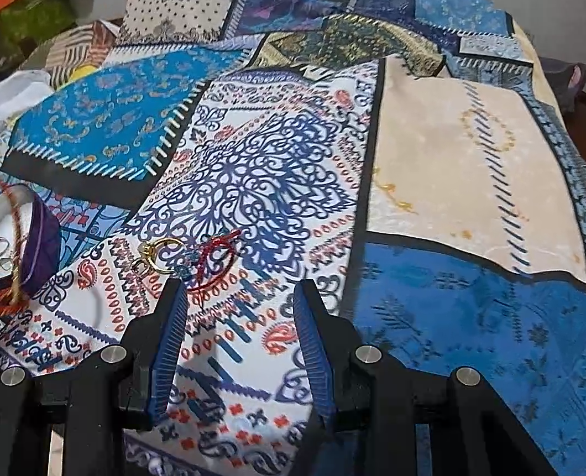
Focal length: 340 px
What is the depth value of the purple jewelry box at column 42, row 239? Use inches. No need to be exact. Answer: 7
Estimate the distance from the camera to the spot at pixel column 57, row 13. Use inches. No need to be exact. Answer: 43
Which is the far one, the spot at pixel column 73, row 325 or the spot at pixel column 19, row 9? Answer: spot at pixel column 19, row 9
